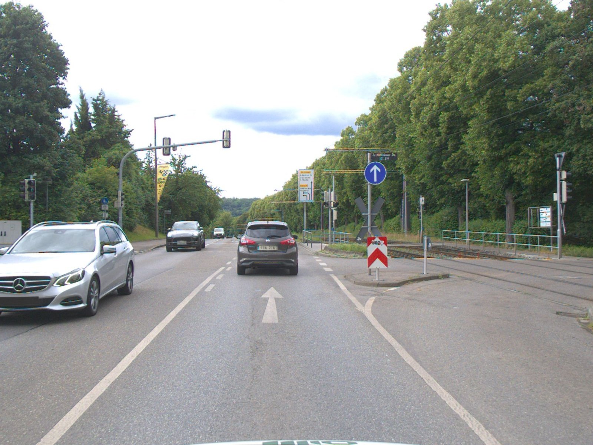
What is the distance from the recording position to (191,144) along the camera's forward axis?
108ft

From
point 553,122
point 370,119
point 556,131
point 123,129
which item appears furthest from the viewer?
point 370,119

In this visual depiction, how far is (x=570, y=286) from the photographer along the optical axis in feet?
48.9

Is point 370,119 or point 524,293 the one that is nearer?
point 524,293

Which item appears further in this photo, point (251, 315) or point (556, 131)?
point (556, 131)

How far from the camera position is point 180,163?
71620 mm

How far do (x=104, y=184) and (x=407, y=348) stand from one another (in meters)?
39.4

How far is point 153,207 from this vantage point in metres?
63.9

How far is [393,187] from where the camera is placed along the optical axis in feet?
192

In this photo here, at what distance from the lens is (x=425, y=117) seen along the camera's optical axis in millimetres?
42481

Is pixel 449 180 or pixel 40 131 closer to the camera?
pixel 40 131

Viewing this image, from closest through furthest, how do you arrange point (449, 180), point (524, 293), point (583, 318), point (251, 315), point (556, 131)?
point (251, 315) → point (583, 318) → point (524, 293) → point (556, 131) → point (449, 180)

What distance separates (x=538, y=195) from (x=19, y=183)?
90.1 feet

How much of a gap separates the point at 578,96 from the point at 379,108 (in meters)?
29.6

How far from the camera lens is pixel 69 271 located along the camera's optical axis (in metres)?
9.59

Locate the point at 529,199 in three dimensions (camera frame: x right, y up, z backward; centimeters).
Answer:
(1334, 125, -3474)

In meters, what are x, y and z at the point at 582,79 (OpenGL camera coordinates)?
(14.18, 6.78, -30.10)

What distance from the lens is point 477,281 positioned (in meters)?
16.2

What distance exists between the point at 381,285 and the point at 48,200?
21152 millimetres

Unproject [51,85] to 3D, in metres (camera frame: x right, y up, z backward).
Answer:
(-12.46, 6.63, -30.01)

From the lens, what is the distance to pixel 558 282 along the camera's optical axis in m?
15.9

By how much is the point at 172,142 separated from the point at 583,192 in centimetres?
2296

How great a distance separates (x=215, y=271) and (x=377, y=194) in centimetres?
5039
